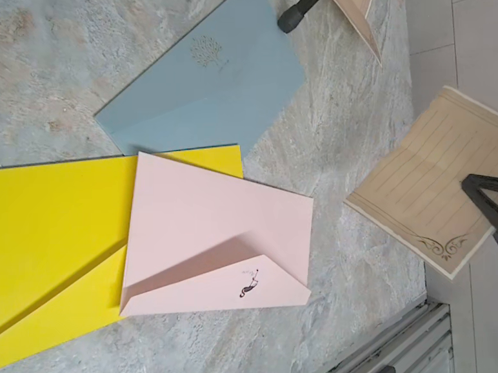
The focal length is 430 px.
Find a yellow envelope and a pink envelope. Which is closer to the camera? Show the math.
Yellow envelope: pixel (36, 221), depth ≈ 27.2 cm
Pink envelope: pixel (217, 251), depth ≈ 37.1 cm
Comparison: 27.2 < 37.1
Closer to the camera: yellow envelope
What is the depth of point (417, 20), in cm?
72.9
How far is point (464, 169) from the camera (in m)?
0.446
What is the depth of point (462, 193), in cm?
43.4
